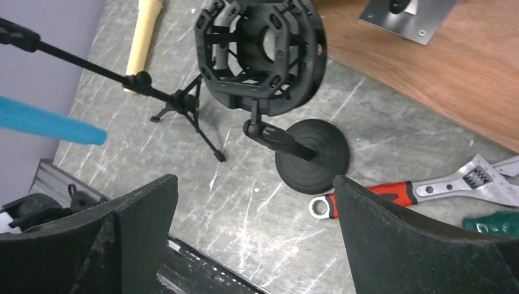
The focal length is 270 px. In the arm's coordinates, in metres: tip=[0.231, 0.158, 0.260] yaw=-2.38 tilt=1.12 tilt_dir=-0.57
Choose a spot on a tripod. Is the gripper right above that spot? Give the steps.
Tripod: pixel (16, 36)
Going straight down, the gripper lands at: (340, 190)
Gap right in the picture ≈ -0.226 m
Gap up in the picture ≈ 0.133 m
Picture right, in the arm's axes = (cos(yaw), sin(yaw)) = (cos(-2.38), sin(-2.38)) = (-0.724, -0.690)
Picture up, in the arm's axes = (-sin(yaw), cos(yaw)) = (0.690, -0.724)
Move = gap right × picture right + gap up × picture up = -0.226 × (-0.724, -0.690) + 0.133 × (0.690, -0.724) = (0.255, 0.060) m
Target = tip + move = (0.231, 0.158) + (0.255, 0.060) = (0.486, 0.218) m
Length of the move = √(0.255² + 0.060²) = 0.262 m
Lined up (within 0.02 m)? 0.262 ≥ 0.02, so no
